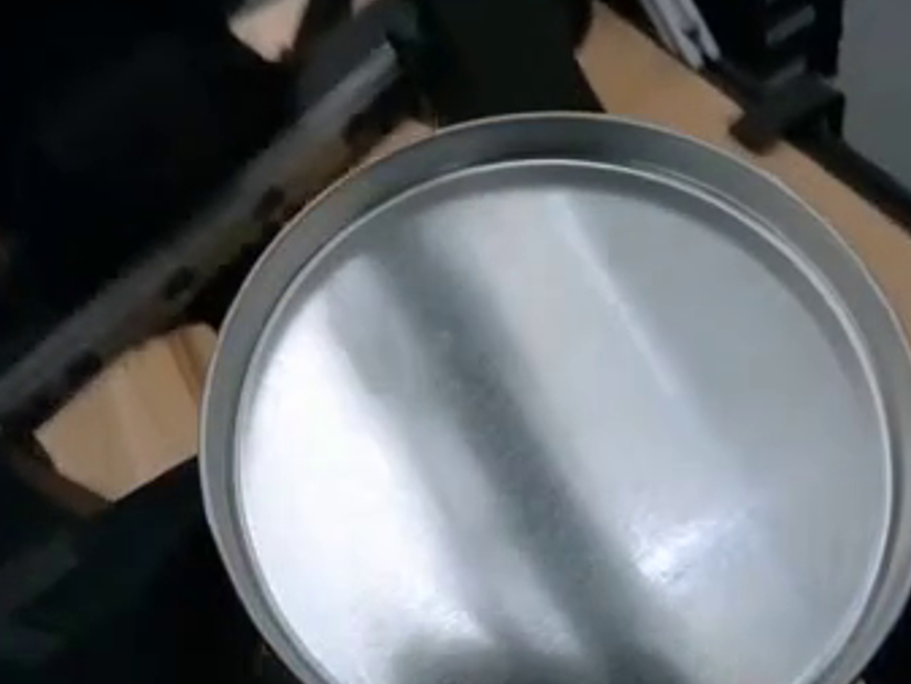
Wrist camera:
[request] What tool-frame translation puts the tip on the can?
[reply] left: 0.3 cm, up: 1.6 cm, back: 2.3 cm
